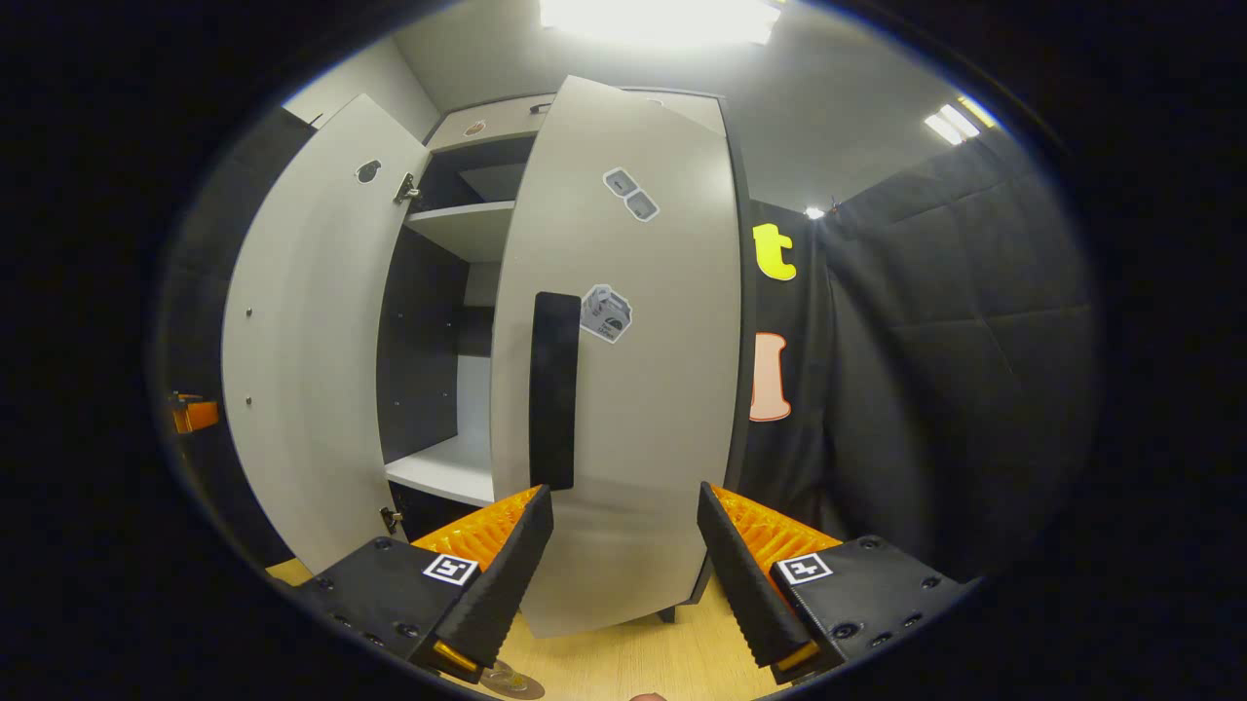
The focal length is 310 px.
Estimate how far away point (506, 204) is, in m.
0.391
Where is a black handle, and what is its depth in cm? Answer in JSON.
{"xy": [553, 389], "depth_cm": 29.7}
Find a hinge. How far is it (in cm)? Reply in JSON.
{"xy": [404, 188], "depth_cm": 33.7}
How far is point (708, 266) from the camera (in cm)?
33.4
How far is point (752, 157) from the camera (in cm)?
119.3
